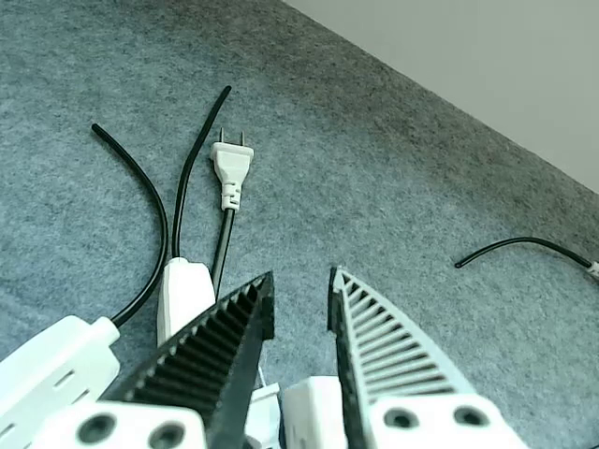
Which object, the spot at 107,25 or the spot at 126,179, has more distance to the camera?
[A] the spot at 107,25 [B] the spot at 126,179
A
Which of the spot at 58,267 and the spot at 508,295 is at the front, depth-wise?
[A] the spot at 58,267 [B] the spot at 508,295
A
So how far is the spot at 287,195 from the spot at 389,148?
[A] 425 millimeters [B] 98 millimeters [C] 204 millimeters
B
